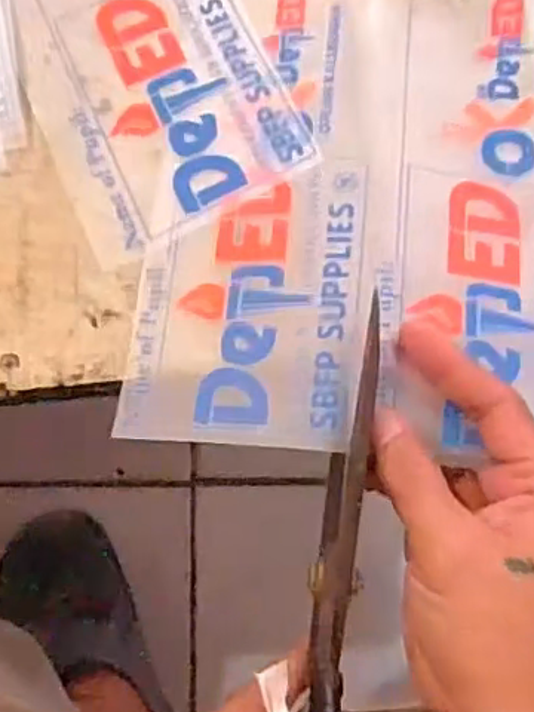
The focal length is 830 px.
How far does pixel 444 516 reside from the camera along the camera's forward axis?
298 millimetres

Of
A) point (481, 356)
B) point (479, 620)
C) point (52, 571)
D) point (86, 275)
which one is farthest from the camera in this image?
point (52, 571)

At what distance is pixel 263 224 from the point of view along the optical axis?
1.223 feet

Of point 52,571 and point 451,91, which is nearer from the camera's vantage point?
point 451,91

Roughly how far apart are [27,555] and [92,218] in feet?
1.264

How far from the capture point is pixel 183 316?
1.196 feet

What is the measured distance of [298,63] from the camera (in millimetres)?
400

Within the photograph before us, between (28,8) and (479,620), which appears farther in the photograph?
(28,8)

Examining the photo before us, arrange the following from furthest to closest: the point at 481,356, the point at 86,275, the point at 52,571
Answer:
the point at 52,571
the point at 86,275
the point at 481,356

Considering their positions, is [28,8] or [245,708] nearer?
[245,708]

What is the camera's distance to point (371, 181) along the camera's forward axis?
372 mm

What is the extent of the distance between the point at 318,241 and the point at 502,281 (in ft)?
0.264

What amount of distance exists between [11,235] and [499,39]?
0.246m

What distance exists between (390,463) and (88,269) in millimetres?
166

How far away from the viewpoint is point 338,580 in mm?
314

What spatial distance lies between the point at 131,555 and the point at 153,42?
0.457 meters

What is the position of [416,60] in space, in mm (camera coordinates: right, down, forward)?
(69, -138, 397)

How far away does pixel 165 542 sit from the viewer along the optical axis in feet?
2.392

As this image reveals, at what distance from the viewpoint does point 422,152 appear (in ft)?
1.244

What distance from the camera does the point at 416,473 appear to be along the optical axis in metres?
0.310

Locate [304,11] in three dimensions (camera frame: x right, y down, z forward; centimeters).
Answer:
(1.8, -16.8, 41.1)

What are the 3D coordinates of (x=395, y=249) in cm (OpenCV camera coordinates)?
(5.4, -4.5, 35.8)
